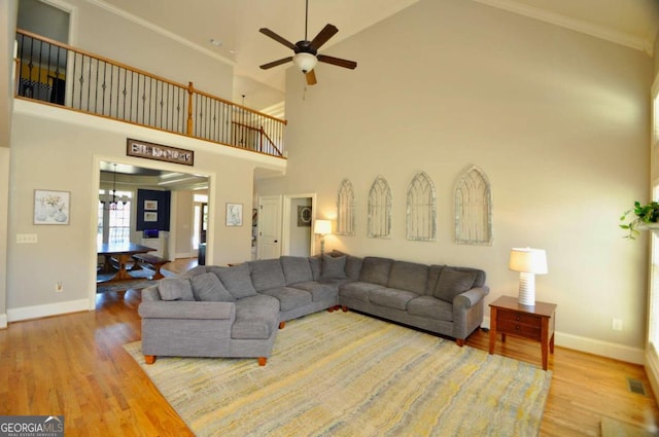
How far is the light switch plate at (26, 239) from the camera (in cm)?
386.1
